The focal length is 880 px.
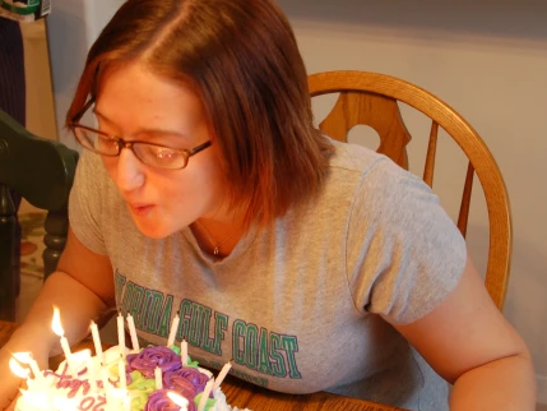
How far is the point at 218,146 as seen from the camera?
0.98 metres

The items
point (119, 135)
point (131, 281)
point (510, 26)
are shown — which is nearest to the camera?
point (119, 135)

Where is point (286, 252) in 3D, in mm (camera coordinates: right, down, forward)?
(16, 58, 1090)

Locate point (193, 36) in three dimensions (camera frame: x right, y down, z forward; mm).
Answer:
(-87, -182, 962)

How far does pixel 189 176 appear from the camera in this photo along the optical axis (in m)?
0.97

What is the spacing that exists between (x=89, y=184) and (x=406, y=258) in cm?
47

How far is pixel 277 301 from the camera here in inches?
42.8

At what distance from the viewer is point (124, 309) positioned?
1.22m

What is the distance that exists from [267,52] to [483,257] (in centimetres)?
145

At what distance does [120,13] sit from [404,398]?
2.15ft

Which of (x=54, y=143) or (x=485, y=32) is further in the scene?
(x=485, y=32)

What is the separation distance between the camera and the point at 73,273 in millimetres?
1284

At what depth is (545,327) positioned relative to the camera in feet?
7.55

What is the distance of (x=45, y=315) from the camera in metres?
1.17

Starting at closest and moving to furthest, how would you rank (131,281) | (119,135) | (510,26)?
(119,135), (131,281), (510,26)

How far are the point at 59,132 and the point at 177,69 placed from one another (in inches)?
57.4

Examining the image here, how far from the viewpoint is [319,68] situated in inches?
90.2

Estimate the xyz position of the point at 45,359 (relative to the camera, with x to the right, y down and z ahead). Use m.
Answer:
(-0.29, 0.20, 1.11)

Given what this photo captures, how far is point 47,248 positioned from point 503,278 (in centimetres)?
70

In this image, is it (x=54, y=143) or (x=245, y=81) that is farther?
(x=54, y=143)

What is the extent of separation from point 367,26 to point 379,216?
1257 mm

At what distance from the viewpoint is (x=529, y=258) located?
2247 mm

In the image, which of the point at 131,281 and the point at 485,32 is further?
the point at 485,32
